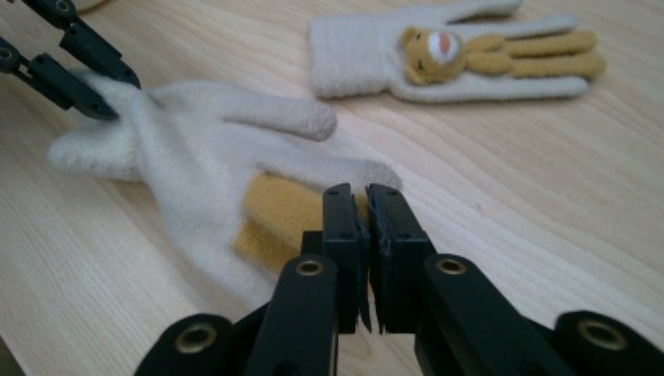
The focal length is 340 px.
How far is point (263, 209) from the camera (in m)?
0.145
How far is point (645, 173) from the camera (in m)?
0.205
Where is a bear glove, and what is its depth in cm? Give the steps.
Position in the image: (360, 58)
Endpoints: (313, 55), (591, 46)
Size in pixels = √((591 - 313)² + (55 - 46)²) = 278 px
Physical size ≈ 19.4 cm
Depth = focal length × physical size / size in pixels = 340 × 19.4 / 278 = 23.7 cm
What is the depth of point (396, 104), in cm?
23.2
